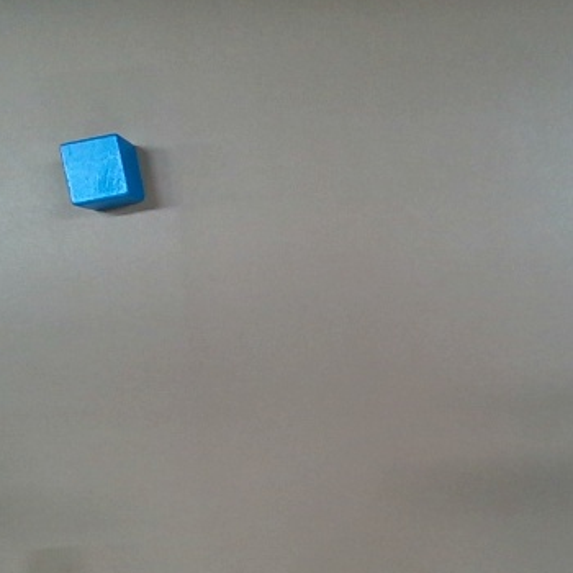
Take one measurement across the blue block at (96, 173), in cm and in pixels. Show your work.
True size ≈ 5.9 cm
Opposite edges: (68, 179), (138, 165)
Size in pixels = √((138 - 68)² + (179 - 165)²) = 71 px
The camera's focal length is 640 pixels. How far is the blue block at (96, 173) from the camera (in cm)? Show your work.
Distance from the camera = focal length × true size / size in pixels = 640 × 5.9 / 71 = 53.2 cm
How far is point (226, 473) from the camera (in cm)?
60.0
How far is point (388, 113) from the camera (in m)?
0.54
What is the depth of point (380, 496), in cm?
59.9
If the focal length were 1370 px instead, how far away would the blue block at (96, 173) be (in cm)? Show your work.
Distance from the camera = focal length × true size / size in pixels = 1370 × 5.9 / 71 = 113.8 cm
